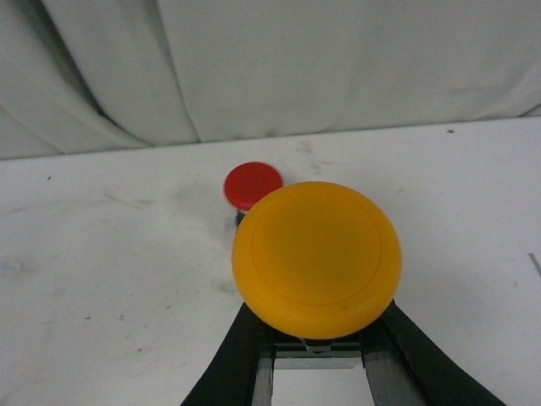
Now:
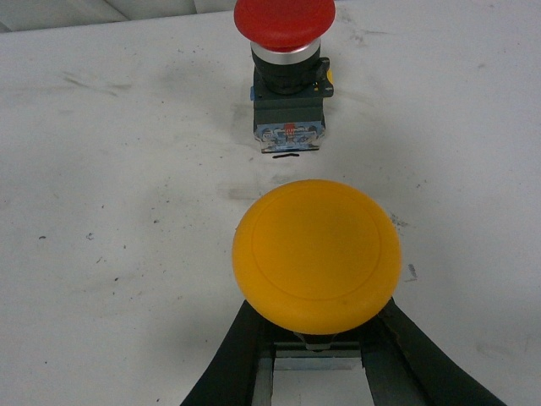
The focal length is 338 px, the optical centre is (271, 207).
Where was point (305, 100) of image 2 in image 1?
hidden
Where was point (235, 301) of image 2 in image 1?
hidden
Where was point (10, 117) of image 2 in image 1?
[64, 224]
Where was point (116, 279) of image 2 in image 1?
[139, 350]
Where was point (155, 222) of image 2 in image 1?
[167, 307]
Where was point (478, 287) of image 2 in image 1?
hidden
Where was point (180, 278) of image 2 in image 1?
[184, 349]
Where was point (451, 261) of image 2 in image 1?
hidden
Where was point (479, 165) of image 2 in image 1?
hidden
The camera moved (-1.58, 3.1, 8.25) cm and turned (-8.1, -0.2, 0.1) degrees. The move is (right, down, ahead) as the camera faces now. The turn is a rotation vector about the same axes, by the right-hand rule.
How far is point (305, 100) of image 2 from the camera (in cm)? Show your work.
Same point in image 1: hidden, so can't triangulate
Estimated depth ≈ 15.2 cm
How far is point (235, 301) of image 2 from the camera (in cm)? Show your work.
Same point in image 1: hidden, so can't triangulate
Estimated depth ≈ 15.2 cm
